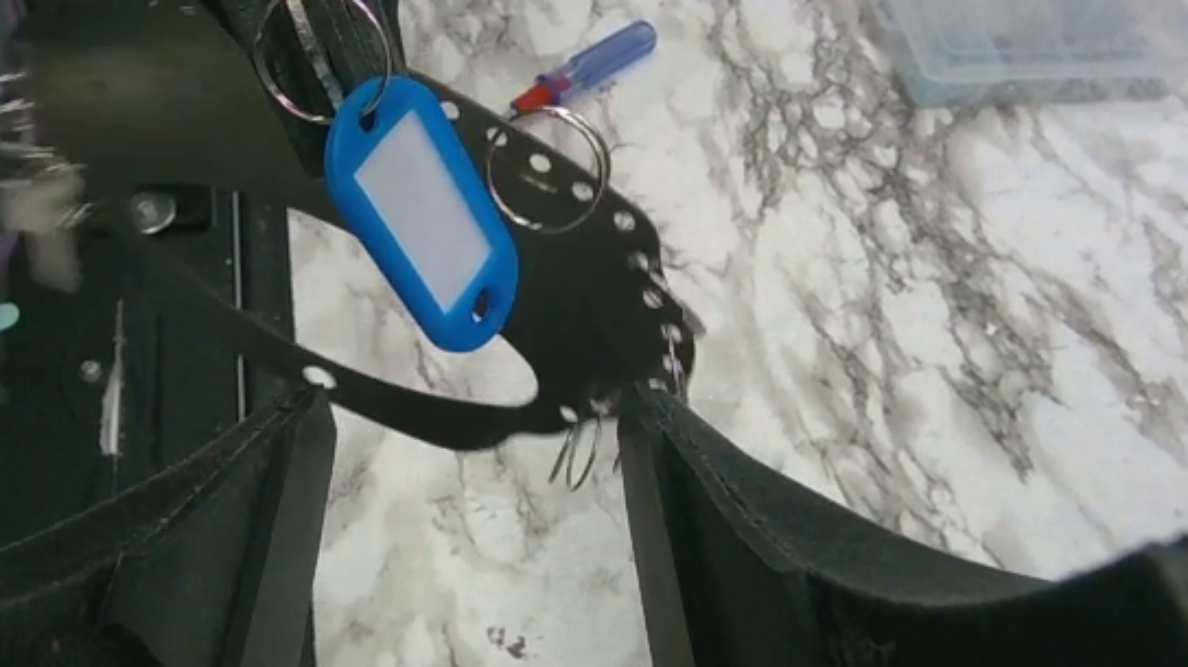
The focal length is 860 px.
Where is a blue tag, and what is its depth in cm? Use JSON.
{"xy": [423, 215], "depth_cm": 12.3}
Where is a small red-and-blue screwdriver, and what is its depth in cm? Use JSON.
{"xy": [587, 62], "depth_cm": 56.2}
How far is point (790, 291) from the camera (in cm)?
50.5
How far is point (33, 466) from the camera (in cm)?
43.1
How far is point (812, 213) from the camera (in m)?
0.532
